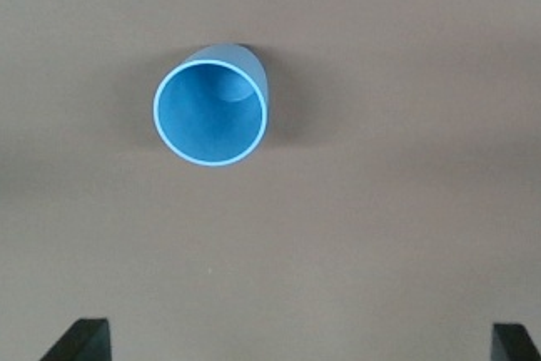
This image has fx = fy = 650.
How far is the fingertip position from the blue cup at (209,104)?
approx 0.393 meters
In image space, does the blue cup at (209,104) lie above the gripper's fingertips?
yes
